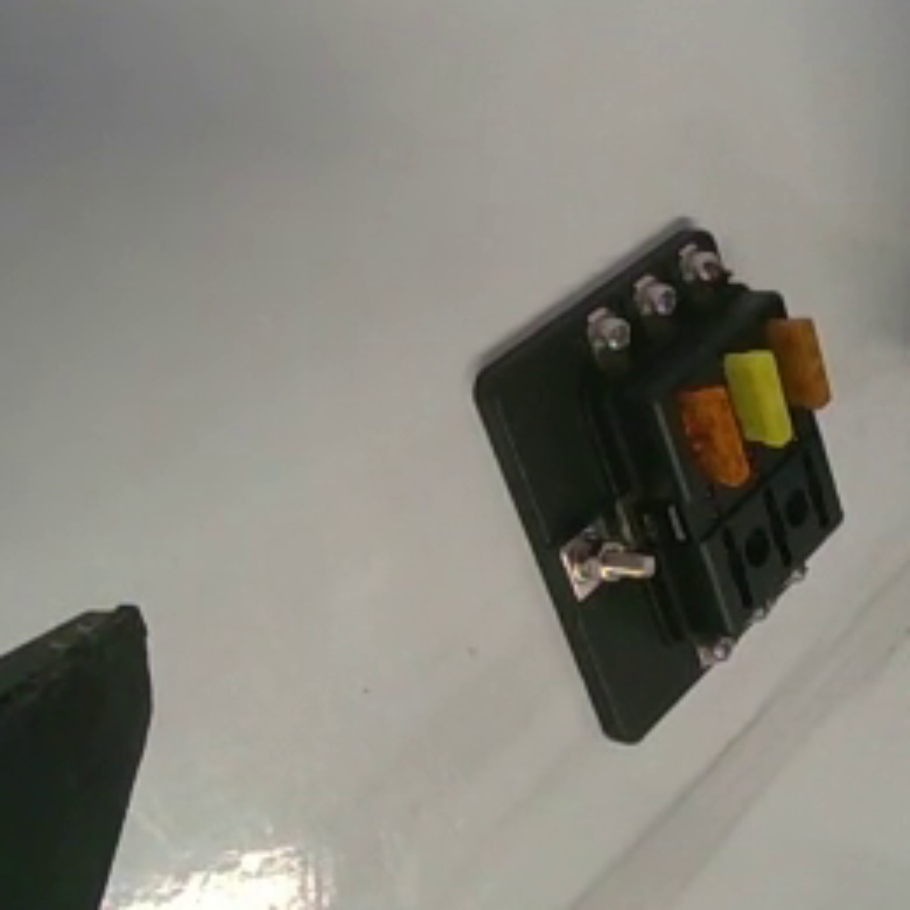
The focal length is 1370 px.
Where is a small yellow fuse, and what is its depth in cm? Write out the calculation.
Pixel: (754, 376)
Opposite edges: (748, 354), (769, 446)
Size in the image = √((769 - 748)² + (446 - 354)²) = 94 px
True size ≈ 1.9 cm
Depth = focal length × true size / size in the image = 1370 × 1.9 / 94 = 27.7 cm
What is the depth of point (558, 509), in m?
0.258
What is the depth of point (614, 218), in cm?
26.9
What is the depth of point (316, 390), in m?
0.224
